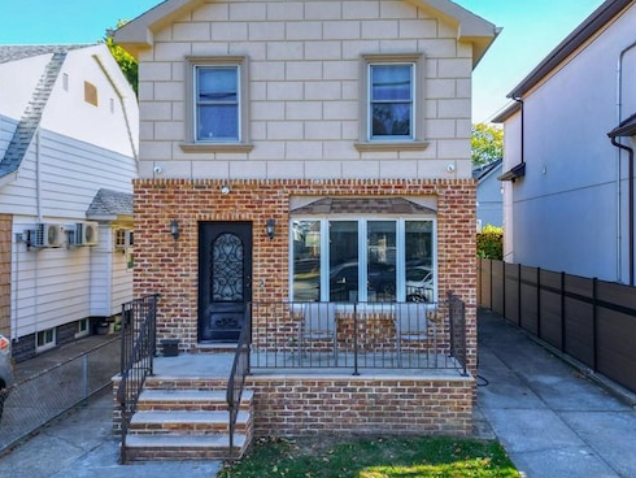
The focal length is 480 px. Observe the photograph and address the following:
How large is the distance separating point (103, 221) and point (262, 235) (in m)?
6.62

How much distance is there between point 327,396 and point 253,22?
5.65 meters

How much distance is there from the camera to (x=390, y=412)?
6.31 metres

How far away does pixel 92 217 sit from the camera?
12.1 metres

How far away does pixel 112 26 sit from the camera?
23.8m

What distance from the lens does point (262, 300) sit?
297 inches

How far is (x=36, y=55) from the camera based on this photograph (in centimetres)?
1071

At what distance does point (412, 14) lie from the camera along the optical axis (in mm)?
7205

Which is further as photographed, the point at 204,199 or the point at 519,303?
the point at 519,303

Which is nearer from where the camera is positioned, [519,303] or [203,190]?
[203,190]

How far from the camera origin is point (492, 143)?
4472 centimetres

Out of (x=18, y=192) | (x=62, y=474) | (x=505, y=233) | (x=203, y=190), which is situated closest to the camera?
(x=62, y=474)

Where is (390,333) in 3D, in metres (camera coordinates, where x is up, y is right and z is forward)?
(-1.44, 1.11, 7.47)

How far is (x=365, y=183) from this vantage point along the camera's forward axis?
737 cm

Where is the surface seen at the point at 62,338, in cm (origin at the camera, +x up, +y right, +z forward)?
(-230, -595, 1133)

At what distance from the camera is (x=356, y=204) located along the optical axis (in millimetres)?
7429

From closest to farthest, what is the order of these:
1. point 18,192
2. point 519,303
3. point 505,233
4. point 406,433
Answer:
point 406,433 → point 18,192 → point 519,303 → point 505,233

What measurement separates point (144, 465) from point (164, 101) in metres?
5.08

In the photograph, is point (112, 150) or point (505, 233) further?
point (505, 233)

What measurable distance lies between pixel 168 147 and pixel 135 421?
397 centimetres

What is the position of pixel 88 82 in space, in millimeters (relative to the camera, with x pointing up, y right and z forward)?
(4116, -6015, 12361)

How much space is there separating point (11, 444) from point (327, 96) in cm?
620

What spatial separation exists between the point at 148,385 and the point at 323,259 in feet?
10.1
